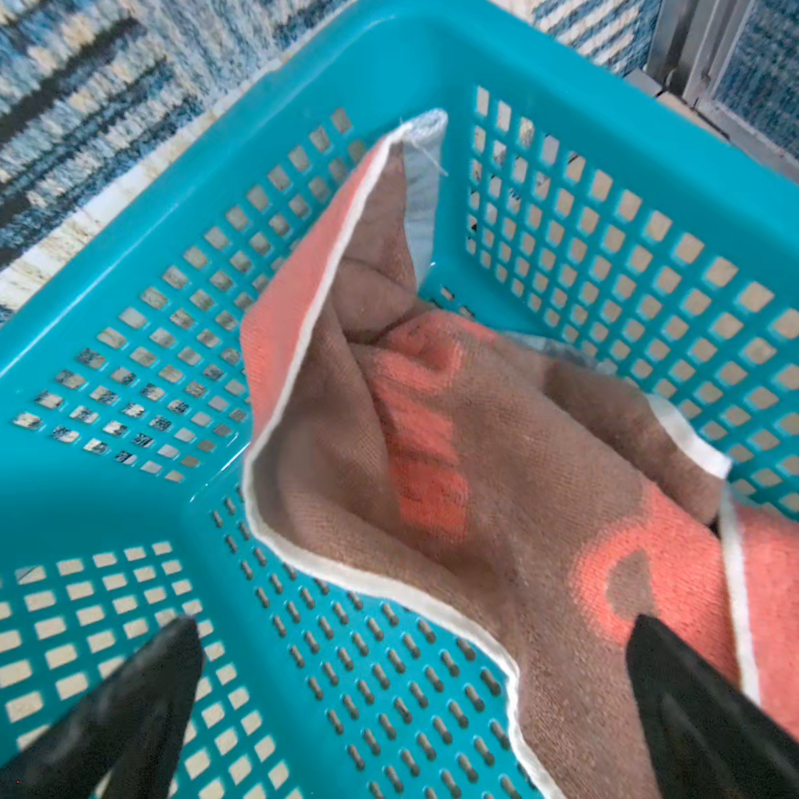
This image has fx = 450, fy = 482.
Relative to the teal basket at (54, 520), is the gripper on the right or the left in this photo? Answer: right
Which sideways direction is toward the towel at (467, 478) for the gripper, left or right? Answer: right
